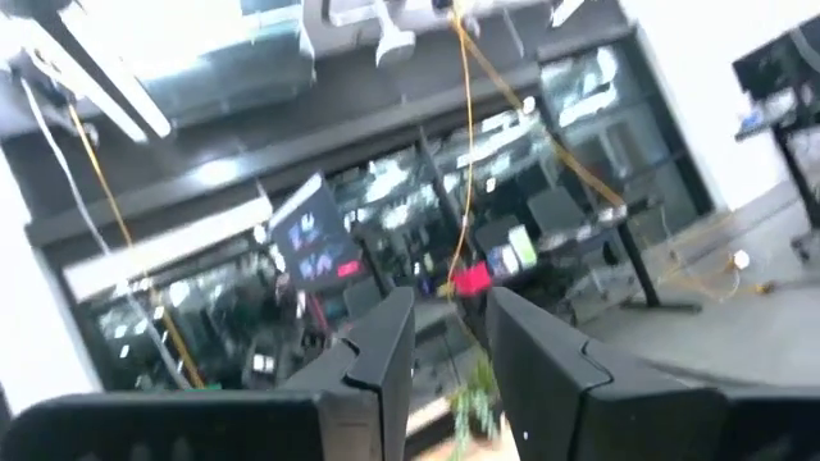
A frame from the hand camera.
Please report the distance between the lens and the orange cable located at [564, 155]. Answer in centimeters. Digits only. 427
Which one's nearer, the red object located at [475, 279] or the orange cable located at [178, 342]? red object
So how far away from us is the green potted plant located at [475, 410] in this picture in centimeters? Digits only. 68
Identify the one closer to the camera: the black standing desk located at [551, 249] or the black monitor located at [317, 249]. black monitor
